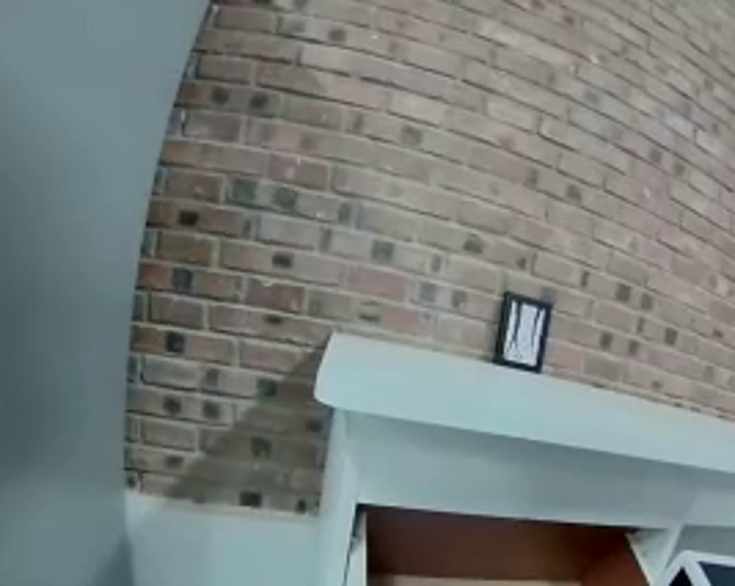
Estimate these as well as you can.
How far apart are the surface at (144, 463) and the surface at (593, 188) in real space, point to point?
About 1107 millimeters, straight-line.
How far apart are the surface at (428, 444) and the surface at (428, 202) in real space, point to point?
About 639 millimeters, straight-line.
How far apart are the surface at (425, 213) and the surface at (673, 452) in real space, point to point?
About 662 millimeters, straight-line.
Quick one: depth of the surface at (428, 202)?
It's roughly 827 millimeters from the lens.
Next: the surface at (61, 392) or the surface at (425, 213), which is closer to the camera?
I'd say the surface at (61, 392).
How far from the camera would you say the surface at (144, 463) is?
744 millimeters.
